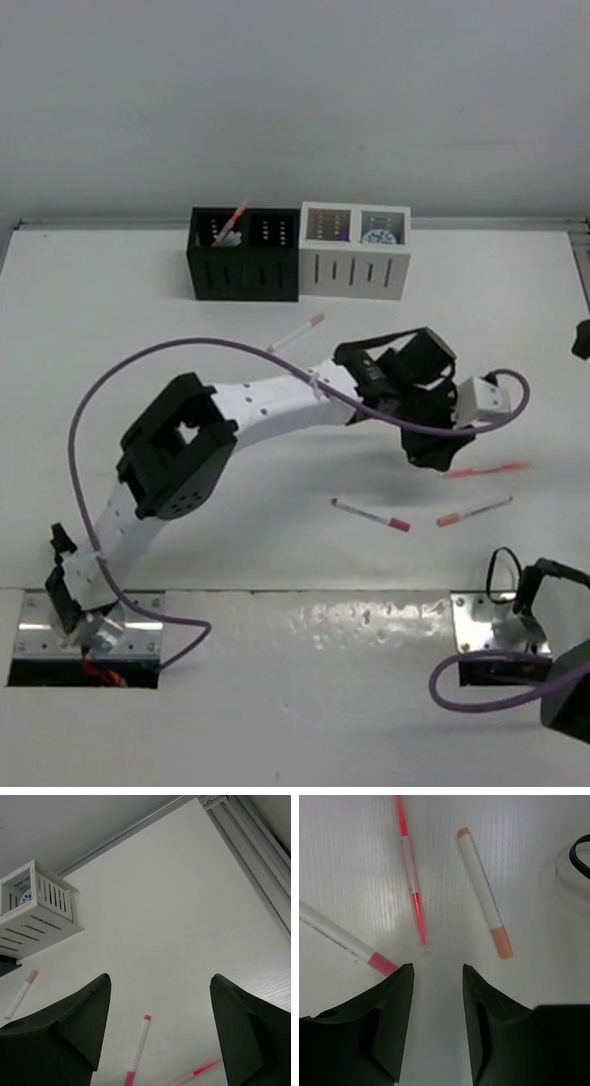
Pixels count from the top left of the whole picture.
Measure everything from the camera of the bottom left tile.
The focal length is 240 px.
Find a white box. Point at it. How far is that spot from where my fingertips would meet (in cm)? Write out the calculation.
Where the fingertips would meet: pixel (160, 978), depth ≈ 14.9 cm
White box: pixel (24, 920), depth ≈ 43.7 cm
Forward = object depth − fingertip depth = 43.7 − 14.9 = 28.8 cm
Right of the fingertips ≈ -25.7 cm
Down from the fingertips ≈ -6.5 cm
Total distance = √(forward² + right² + down²) = √(28.8² + (-25.7)² + (-6.5)²) = 39.1 cm
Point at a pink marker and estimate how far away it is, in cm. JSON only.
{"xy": [138, 1050], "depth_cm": 39.7}
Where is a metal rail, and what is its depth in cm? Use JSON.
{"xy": [282, 897], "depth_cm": 39.7}
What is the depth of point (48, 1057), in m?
0.066
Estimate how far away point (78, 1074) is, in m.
0.090
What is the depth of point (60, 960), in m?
0.522
